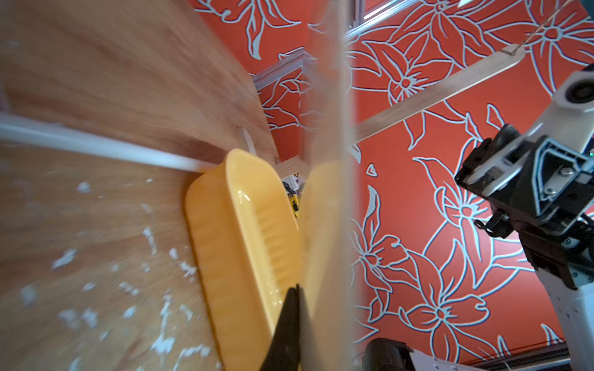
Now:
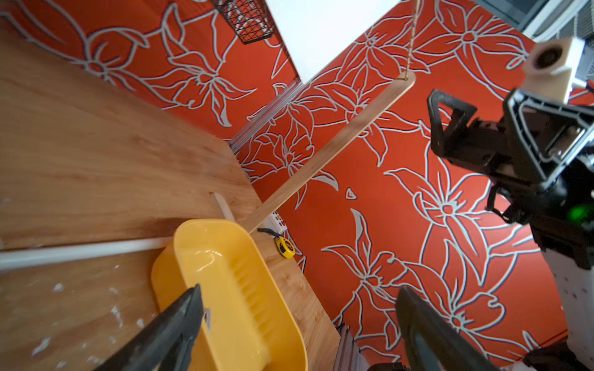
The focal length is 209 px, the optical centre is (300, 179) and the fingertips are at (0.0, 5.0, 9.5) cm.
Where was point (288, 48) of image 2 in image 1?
out of view
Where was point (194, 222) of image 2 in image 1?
[242, 153]
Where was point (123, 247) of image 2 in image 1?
[157, 158]
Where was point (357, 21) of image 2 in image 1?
out of view
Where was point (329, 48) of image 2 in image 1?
out of view
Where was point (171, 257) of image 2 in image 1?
[220, 186]
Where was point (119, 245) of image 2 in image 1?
[152, 154]
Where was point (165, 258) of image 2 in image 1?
[209, 186]
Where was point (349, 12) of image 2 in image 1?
out of view
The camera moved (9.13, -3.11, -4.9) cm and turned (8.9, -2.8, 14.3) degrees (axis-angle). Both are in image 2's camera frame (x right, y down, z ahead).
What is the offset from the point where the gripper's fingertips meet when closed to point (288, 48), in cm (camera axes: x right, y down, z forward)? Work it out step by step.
Same point in image 1: out of view, so can't triangulate
Depth by eye ~ 16.5 cm
Right of the camera ~ -1.0 cm
Down from the camera ~ -9.7 cm
Offset = (right, down, depth) - fingertips = (-1.0, -9.7, 16.5) - (0.0, 5.0, 9.5) = (-1.0, -14.7, 7.0) cm
Between the fingers? no
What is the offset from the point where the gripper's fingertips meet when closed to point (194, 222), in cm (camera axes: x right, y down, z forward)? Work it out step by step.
Same point in image 1: (242, 153)
Lens distortion: small
Corrected for the turn = (242, 153) rotated by (-8.9, 2.8, -14.3) degrees = (252, 199)
Shift in x = 252 - 194 = 58 px
Pixels from centre = 252 - 300 = -48 px
Depth = (focal length * move right - pixels from centre * move ahead) / shift = (209 * 9.13 - (-48) * (-4.9)) / 58 = (1908.17 - 235.2) / 58 = 1672.97 / 58 = 28.8 cm
Right of the camera ~ -14.7 cm
Down from the camera ~ 5.6 cm
Offset = (right, down, depth) - fingertips = (-14.7, 5.6, 28.8) - (0.0, 5.0, 9.5) = (-14.7, 0.6, 19.3) cm
Between the fingers? no
